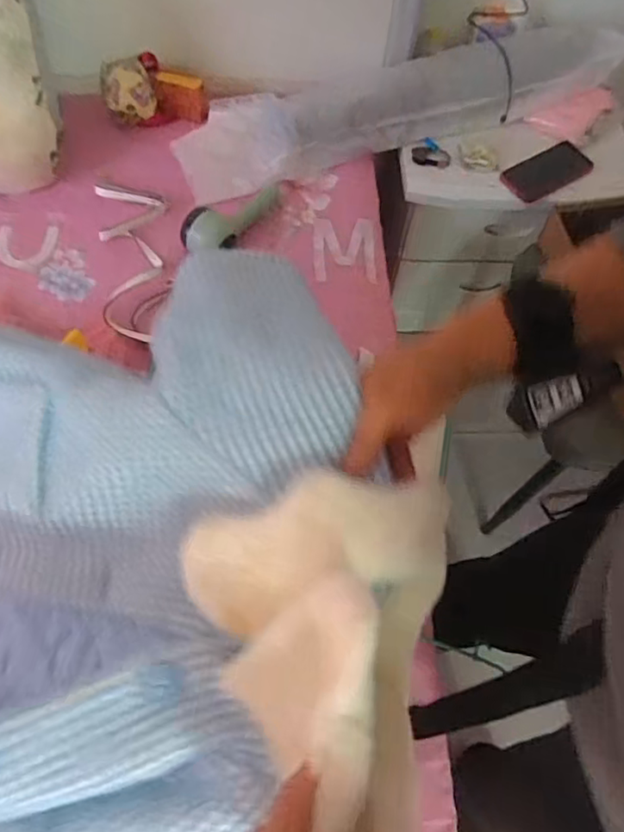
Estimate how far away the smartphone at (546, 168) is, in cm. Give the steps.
Edges: (510, 191), (584, 154)
Actual size across the view ≈ 15.0 cm
Size in pixels = √((584 - 510)² + (191 - 154)²) = 83 px
Focal length ≈ 610 px
Depth = focal length · actual size / size in pixels = 610 · 15.0 / 83 = 110.2 cm
